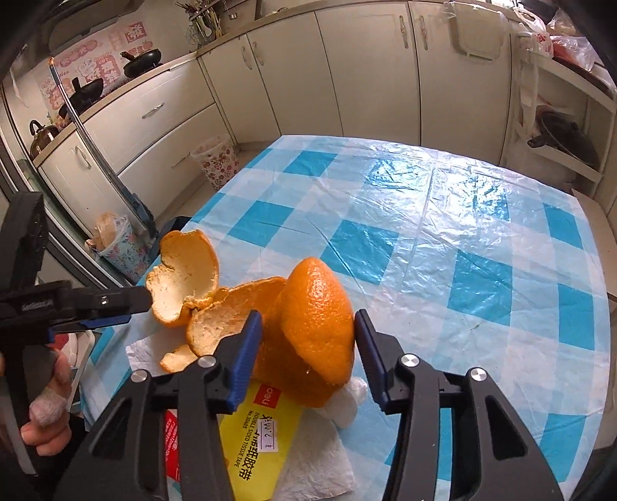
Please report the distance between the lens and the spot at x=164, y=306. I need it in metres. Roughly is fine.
About 0.17 metres
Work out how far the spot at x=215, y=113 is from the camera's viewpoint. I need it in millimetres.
About 1157 millimetres
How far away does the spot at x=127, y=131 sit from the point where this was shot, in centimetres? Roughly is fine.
About 75 centimetres
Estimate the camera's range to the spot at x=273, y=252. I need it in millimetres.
About 217 millimetres
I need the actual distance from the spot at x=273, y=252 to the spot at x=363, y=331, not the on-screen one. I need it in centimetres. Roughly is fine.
About 13 centimetres
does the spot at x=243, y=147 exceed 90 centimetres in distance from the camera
Yes
